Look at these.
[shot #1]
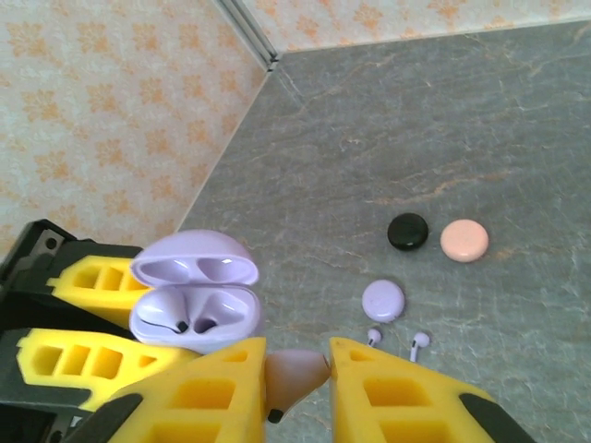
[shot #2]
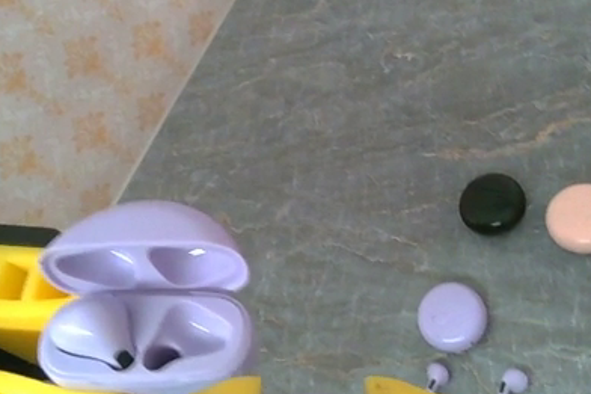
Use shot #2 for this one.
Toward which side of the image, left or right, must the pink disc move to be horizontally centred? left
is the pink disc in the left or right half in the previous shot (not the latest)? right
